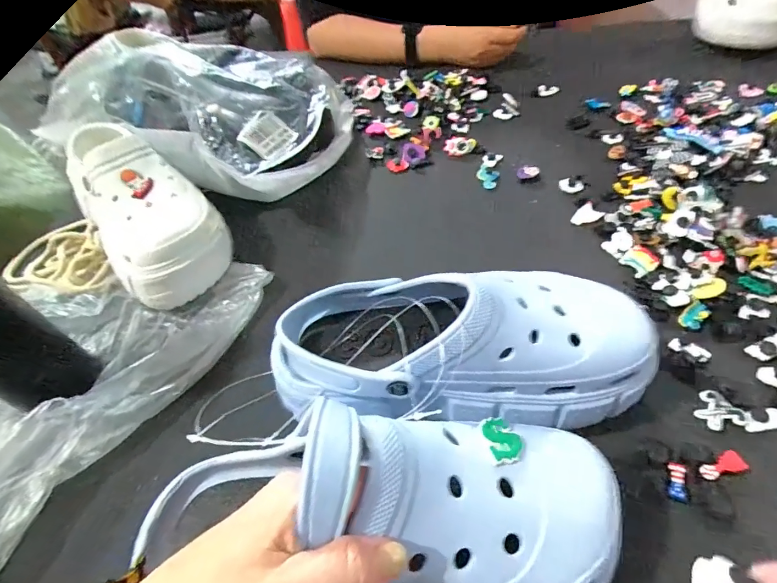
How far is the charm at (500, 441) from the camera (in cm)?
22.2
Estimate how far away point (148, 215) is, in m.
0.37
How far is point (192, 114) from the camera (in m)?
0.44
